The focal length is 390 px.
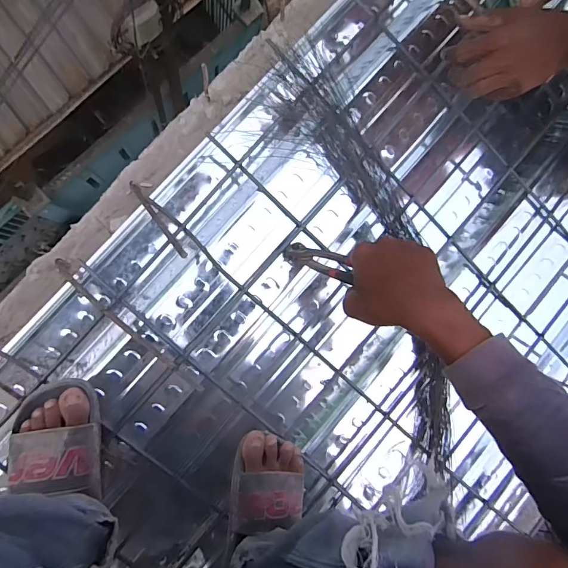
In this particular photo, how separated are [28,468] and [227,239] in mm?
389

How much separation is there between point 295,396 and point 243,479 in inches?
6.30

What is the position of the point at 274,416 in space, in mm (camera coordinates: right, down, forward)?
(-16, 222, 657)

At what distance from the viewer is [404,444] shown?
664 millimetres

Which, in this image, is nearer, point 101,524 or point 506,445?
point 506,445

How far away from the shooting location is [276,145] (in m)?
0.628

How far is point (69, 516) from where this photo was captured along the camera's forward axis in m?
0.446

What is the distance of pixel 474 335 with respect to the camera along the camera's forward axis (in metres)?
0.351

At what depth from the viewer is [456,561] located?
11.40 inches

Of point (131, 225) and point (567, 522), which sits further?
point (131, 225)

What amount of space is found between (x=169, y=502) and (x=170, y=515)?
0.022 meters

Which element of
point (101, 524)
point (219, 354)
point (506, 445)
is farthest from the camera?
point (219, 354)

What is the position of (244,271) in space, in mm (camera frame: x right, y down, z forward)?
(-60, -19, 592)

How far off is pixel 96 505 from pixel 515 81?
73.9 cm

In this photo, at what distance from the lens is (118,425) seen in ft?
1.828

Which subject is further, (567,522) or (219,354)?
(219,354)

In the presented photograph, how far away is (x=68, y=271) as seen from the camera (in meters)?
0.595

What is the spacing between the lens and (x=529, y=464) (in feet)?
1.064

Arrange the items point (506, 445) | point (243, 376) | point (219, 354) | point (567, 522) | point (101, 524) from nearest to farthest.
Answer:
point (567, 522)
point (506, 445)
point (101, 524)
point (219, 354)
point (243, 376)

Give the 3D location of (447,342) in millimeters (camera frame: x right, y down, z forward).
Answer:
(145, 52, 348)

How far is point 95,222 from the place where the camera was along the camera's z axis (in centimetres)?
60.3

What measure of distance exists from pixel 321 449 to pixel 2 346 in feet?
1.693

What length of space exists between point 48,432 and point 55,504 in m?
0.087
